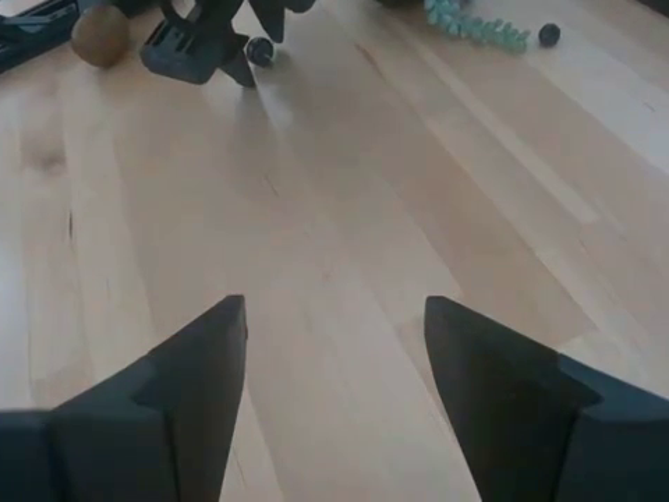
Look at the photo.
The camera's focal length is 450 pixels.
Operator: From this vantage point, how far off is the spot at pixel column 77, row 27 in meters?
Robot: 0.422 m
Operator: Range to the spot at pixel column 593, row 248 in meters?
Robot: 0.268 m
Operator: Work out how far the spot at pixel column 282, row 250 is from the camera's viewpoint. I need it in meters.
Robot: 0.301 m
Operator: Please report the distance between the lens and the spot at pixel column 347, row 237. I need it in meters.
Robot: 0.297 m
